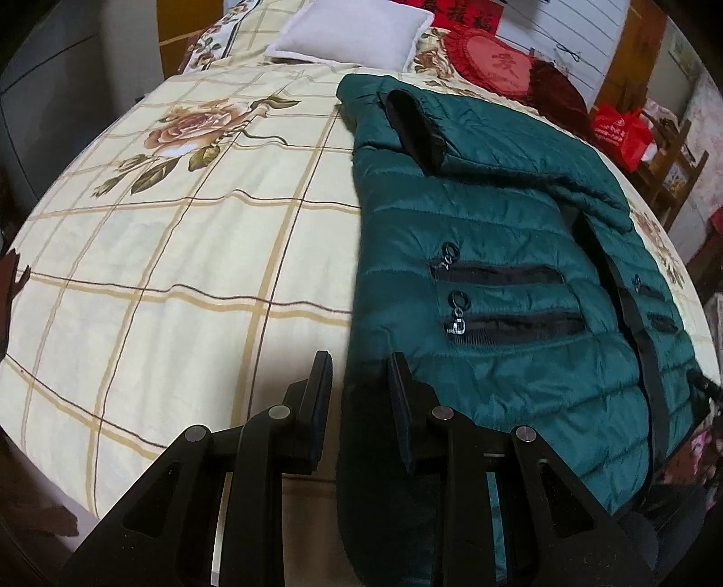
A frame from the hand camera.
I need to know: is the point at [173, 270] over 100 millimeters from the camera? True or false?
true
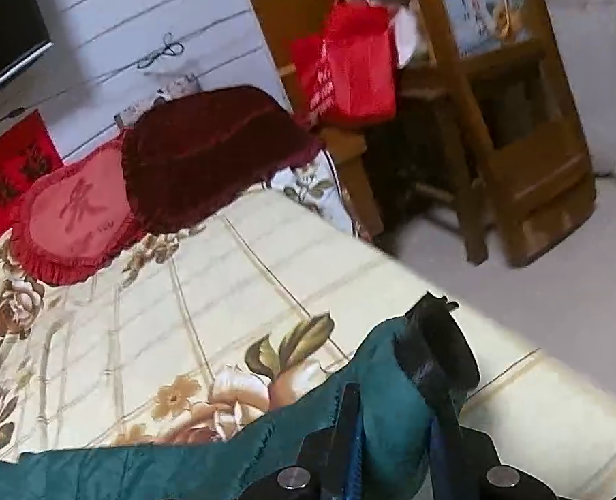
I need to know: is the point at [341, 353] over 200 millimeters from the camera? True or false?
true
